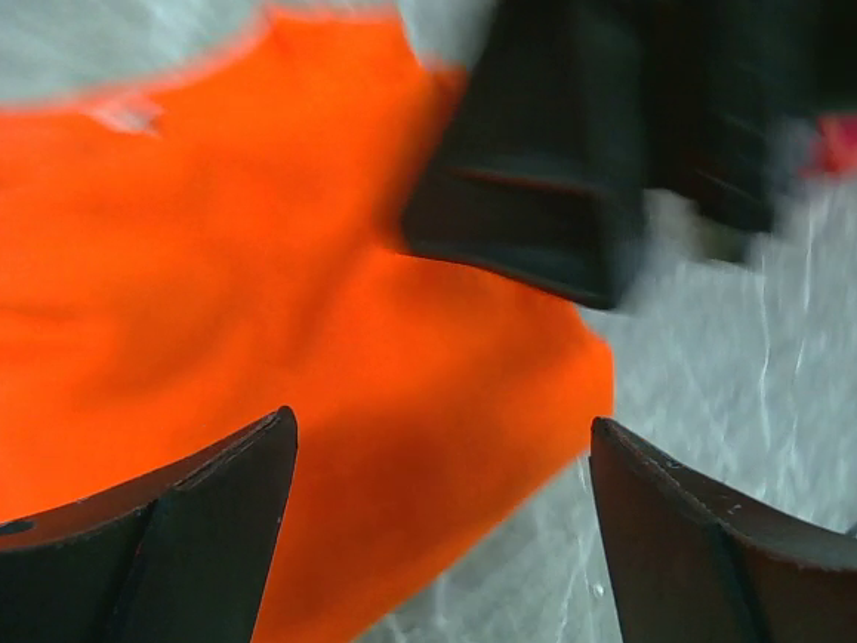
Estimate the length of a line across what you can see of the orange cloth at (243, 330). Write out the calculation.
True size ≈ 22.0 cm
Edges: (114, 89), (391, 606)
Apparent size = sqrt((391 - 114)^2 + (606 - 89)^2) = 587 px
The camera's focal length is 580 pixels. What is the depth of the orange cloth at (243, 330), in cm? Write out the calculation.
Depth = focal length * true size / apparent size = 580 * 22.0 / 587 = 21.7 cm
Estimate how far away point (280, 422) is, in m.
0.14
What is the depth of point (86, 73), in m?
0.22
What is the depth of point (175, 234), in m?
0.20
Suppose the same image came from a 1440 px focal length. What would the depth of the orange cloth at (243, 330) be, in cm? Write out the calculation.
Depth = focal length * true size / apparent size = 1440 * 22.0 / 587 = 54.0 cm
